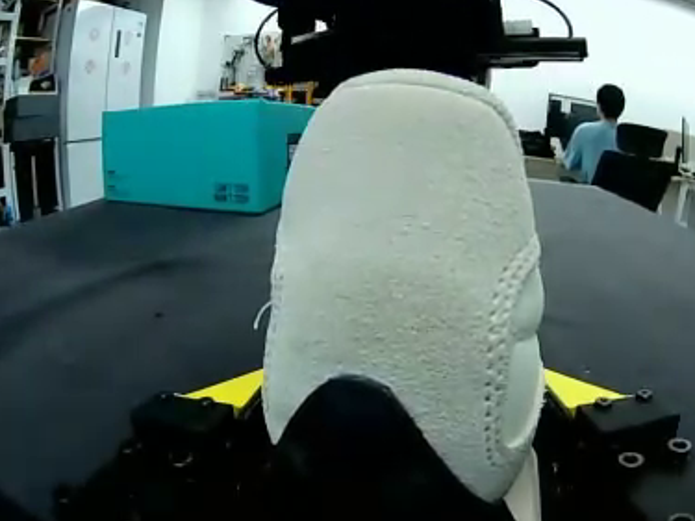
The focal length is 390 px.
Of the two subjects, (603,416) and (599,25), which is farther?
(599,25)

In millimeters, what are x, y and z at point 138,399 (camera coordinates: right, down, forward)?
(-96, 64, 152)

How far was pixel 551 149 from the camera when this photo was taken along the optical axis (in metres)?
2.403

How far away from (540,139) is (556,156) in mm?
173

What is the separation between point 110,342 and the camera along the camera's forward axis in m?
0.191

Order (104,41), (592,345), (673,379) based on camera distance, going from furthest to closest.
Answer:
(104,41) → (592,345) → (673,379)

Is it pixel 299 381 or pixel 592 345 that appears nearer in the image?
pixel 299 381

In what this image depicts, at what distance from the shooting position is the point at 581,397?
0.079 m

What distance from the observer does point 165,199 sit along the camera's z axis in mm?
501

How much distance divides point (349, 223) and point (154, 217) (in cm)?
45.1

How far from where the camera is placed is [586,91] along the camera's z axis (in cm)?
253.3

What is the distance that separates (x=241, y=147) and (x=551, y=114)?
2.865 meters

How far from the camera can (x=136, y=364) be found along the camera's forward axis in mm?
176

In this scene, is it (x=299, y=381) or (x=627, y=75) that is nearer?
(x=299, y=381)

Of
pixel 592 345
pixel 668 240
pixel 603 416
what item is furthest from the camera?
pixel 668 240

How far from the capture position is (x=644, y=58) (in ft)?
7.494

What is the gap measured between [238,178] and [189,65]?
362.1cm

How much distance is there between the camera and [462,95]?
67 millimetres

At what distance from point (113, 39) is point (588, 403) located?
3524mm

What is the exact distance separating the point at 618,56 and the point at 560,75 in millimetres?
601

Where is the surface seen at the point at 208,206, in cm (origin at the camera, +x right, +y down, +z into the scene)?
(-18.3, -6.6, 48.7)

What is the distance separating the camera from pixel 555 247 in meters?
0.373

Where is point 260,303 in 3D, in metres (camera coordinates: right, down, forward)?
(-0.057, 0.028, 0.252)
